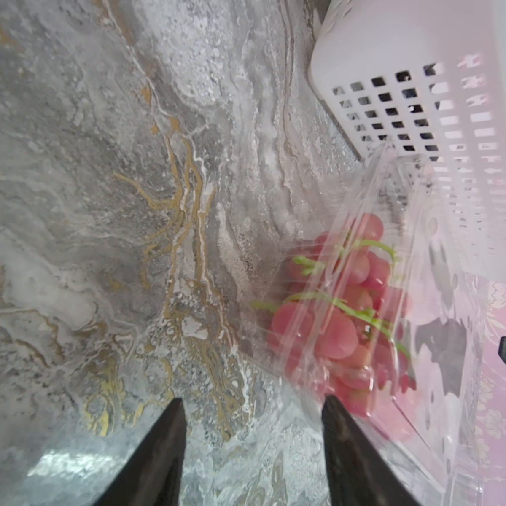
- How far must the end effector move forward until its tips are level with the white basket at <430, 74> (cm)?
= 9.1
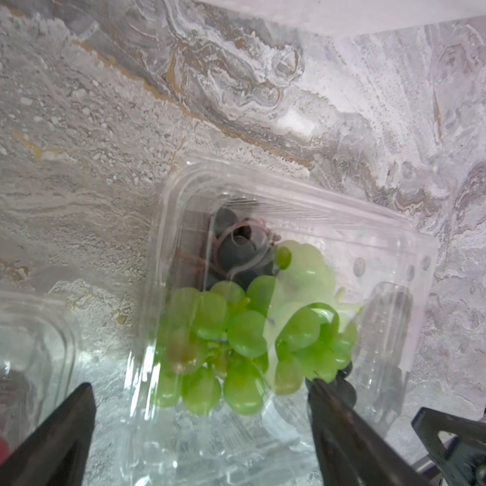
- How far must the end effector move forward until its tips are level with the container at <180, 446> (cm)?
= 4.4
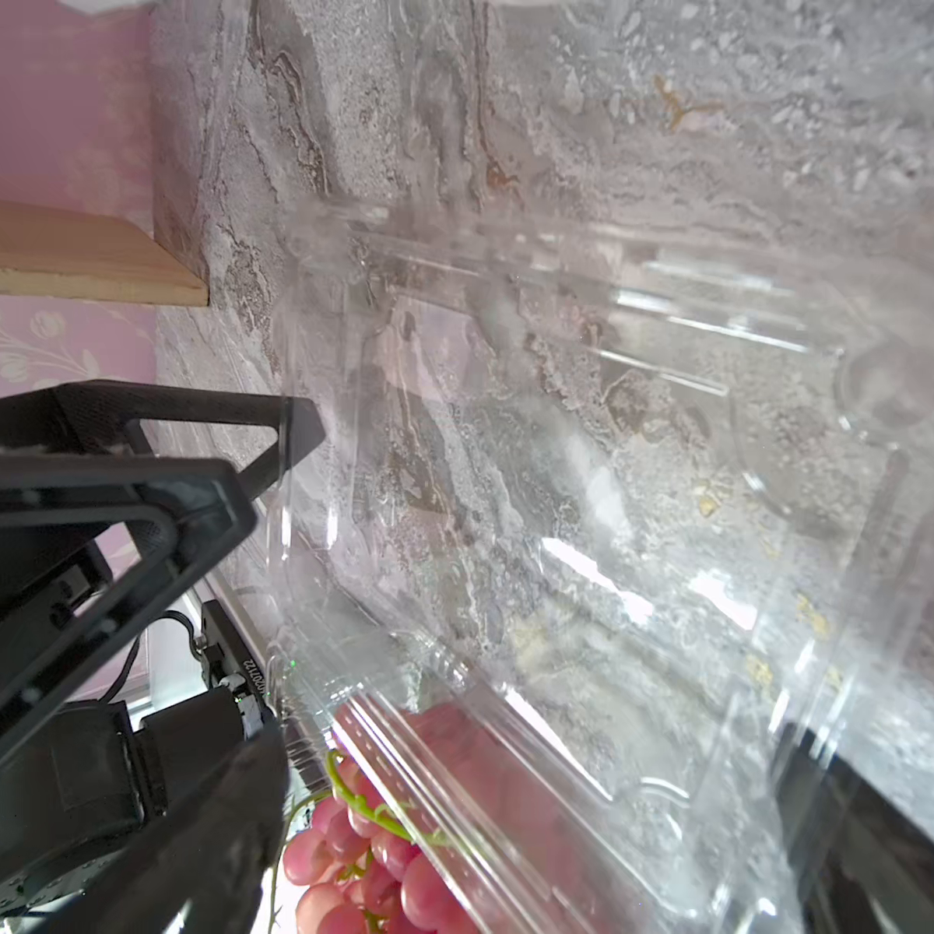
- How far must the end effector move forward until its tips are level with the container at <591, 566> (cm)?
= 6.8
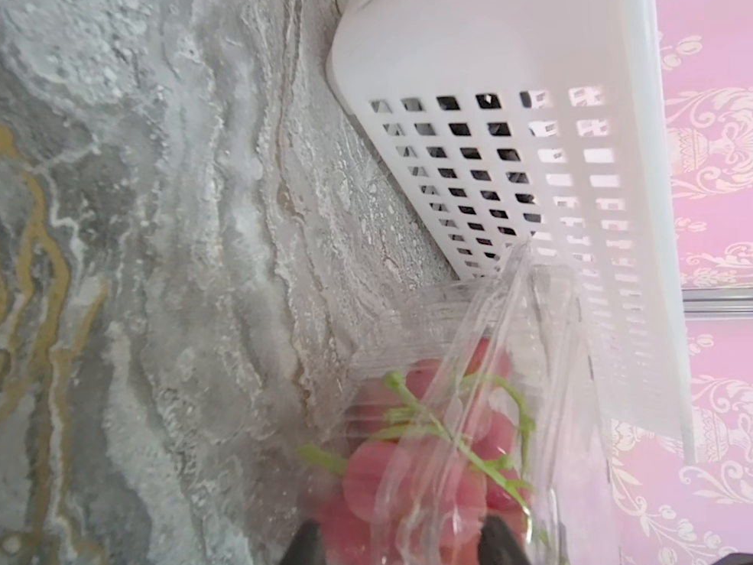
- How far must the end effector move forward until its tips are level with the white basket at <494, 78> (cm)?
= 8.6
